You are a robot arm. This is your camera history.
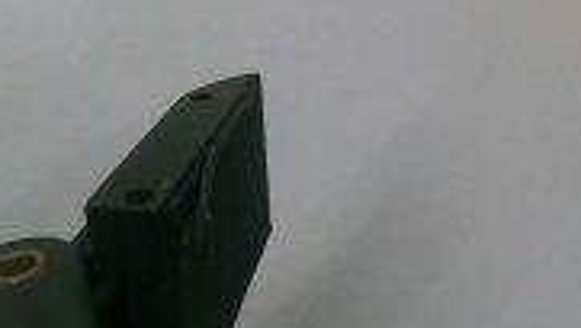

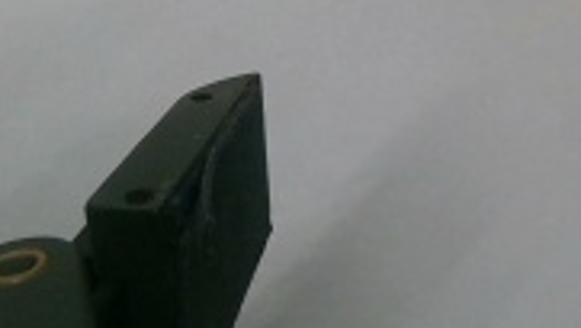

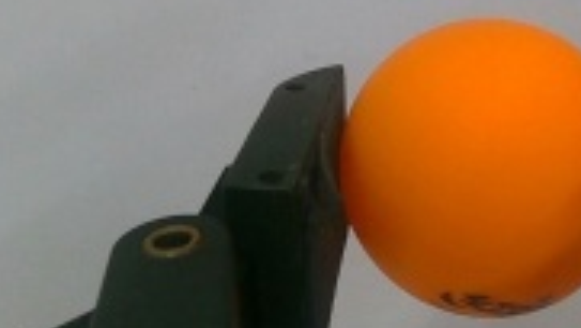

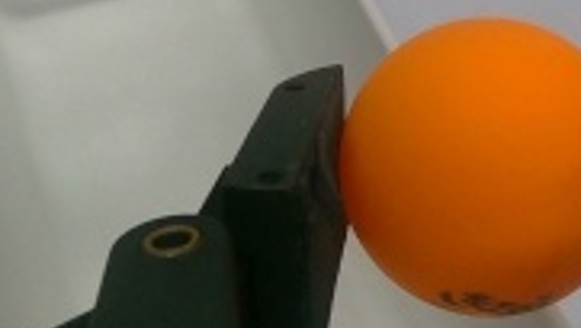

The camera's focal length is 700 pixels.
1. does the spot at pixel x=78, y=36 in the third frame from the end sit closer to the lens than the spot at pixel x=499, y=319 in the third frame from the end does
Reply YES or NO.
NO
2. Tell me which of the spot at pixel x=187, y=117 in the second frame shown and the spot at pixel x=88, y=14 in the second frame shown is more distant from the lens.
spot at pixel x=88, y=14 in the second frame shown
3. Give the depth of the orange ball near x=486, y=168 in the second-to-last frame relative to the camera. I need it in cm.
7.9
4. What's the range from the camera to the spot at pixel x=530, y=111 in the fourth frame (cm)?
7.9
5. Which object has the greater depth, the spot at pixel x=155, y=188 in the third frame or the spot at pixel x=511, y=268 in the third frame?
spot at pixel x=155, y=188 in the third frame
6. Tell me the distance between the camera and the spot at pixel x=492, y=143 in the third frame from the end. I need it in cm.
15.9
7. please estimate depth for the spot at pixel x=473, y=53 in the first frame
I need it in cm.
18.2
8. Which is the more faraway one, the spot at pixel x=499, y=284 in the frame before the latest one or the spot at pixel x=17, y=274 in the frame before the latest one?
spot at pixel x=17, y=274 in the frame before the latest one
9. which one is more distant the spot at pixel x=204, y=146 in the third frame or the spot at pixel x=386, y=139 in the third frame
spot at pixel x=204, y=146 in the third frame
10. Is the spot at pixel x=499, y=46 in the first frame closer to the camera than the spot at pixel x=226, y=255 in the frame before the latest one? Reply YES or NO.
NO
